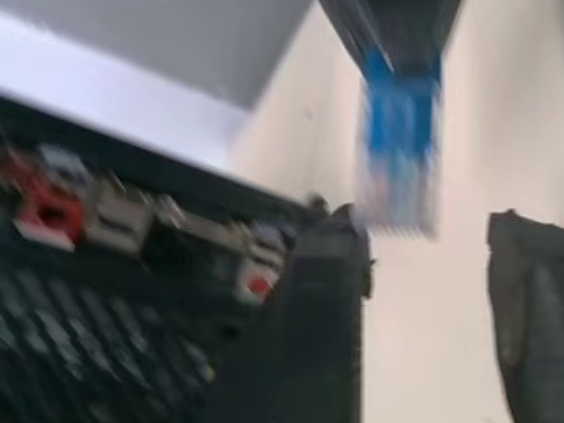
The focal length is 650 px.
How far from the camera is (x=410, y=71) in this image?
0.088 m

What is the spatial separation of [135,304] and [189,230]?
0.040 metres

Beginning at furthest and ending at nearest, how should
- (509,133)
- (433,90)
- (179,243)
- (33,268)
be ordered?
1. (179,243)
2. (33,268)
3. (509,133)
4. (433,90)

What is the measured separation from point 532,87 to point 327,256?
0.426 ft

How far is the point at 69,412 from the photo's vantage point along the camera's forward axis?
208 millimetres

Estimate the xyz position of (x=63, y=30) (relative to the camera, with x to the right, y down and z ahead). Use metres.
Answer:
(-0.240, -0.202, 0.743)

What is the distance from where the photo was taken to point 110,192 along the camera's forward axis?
25.7 cm

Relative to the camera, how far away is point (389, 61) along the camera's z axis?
0.290 feet

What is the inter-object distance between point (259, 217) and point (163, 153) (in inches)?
1.89

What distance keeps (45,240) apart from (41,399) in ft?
0.181

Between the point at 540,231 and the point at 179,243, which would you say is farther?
the point at 179,243

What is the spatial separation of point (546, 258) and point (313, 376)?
0.112 feet

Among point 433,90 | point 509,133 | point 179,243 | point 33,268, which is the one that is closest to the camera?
point 433,90

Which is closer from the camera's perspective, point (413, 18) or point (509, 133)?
point (413, 18)

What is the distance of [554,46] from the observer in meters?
0.182

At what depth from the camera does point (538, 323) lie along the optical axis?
0.074 m

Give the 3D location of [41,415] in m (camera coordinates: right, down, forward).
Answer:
(-0.070, 0.060, 0.204)

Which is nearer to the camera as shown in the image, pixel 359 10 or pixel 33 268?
pixel 359 10

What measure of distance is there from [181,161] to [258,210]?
3.8cm

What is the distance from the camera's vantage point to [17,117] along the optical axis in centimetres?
25.7

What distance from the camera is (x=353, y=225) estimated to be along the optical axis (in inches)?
3.52

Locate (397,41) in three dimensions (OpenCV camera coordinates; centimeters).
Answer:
(1.6, -2.4, 8.8)

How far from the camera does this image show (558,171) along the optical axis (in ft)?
0.529
